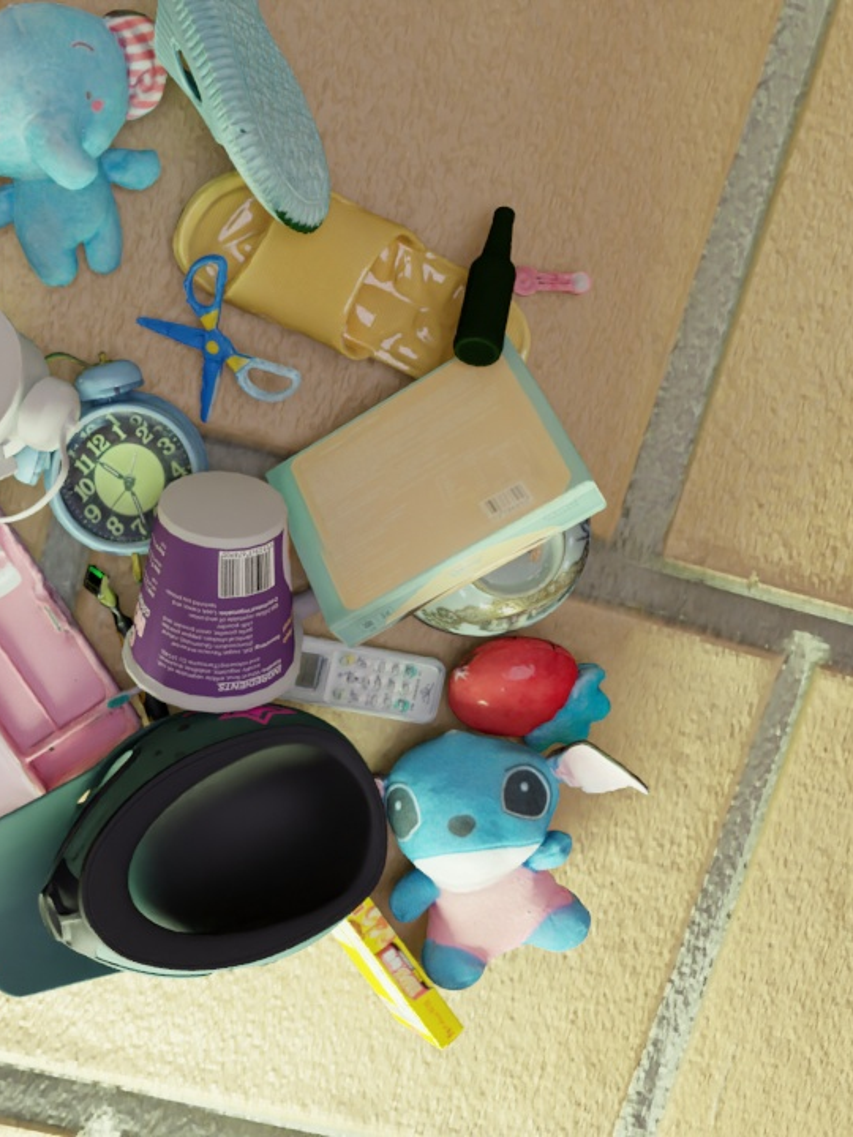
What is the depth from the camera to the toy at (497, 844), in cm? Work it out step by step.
Edges: (381, 790), (649, 792)
True size across the view ≈ 19.6 cm
Size in pixels = sqrt((649 - 381)^2 + (792 - 790)^2) = 268 px
Focal length ≈ 1450 px
Depth = focal length * true size / size in pixels = 1450 * 19.6 / 268 = 106.0 cm
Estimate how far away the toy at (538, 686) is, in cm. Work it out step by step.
Edges: (454, 667), (606, 716)
True size across the view ≈ 11.7 cm
Size in pixels = sqrt((606 - 454)^2 + (716 - 667)^2) = 160 px
Depth = focal length * true size / size in pixels = 1450 * 11.7 / 160 = 106.0 cm
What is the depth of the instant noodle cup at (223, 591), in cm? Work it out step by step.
Edges: (212, 471), (212, 713)
True size across the view ≈ 16.0 cm
Size in pixels = 713 - 471 = 242 px
Depth = focal length * true size / size in pixels = 1450 * 16.0 / 242 = 95.9 cm
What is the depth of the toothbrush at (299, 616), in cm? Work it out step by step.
Edges: (110, 701), (301, 671)
True size across the view ≈ 13.8 cm
Size in pixels = sqrt((301 - 110)^2 + (701 - 671)^2) = 193 px
Depth = focal length * true size / size in pixels = 1450 * 13.8 / 193 = 103.7 cm
